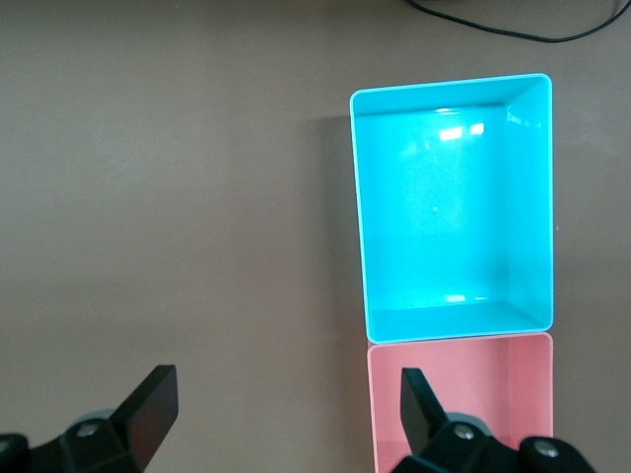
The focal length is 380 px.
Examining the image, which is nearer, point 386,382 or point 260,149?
point 260,149

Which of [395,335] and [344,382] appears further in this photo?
[344,382]

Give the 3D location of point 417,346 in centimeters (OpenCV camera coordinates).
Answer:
(15.6, 17.0, 59.7)

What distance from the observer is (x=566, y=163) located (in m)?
0.558

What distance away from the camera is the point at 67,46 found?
55.7 cm

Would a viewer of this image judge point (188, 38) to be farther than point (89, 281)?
No

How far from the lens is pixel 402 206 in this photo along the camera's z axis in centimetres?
57.5

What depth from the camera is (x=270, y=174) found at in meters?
0.573

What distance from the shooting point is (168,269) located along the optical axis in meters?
0.595

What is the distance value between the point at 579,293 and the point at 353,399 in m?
0.389

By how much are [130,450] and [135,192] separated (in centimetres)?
53.6

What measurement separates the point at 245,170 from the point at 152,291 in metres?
0.242

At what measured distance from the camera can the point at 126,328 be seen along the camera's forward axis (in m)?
0.609

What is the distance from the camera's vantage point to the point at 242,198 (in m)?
0.578

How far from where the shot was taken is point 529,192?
0.507m

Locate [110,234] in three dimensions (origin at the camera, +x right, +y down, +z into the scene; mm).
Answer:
(-322, -6, 591)

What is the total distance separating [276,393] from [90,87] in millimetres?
552
